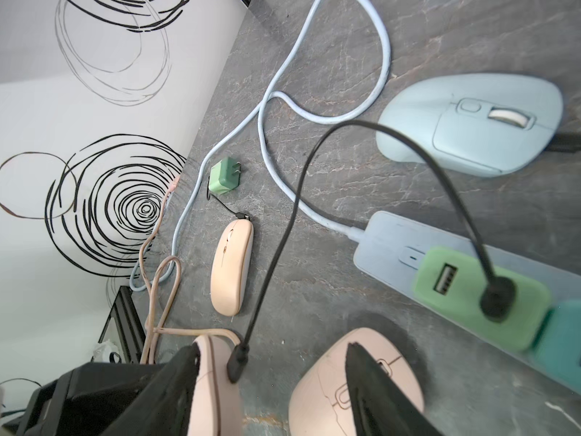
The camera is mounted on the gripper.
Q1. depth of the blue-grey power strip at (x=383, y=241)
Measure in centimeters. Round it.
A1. The blue-grey power strip at (x=383, y=241) appears at a camera distance of 18 cm.

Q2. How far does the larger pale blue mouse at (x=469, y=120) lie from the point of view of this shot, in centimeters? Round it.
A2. The camera sees the larger pale blue mouse at (x=469, y=120) at a depth of 16 cm.

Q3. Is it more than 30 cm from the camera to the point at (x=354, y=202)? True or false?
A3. false

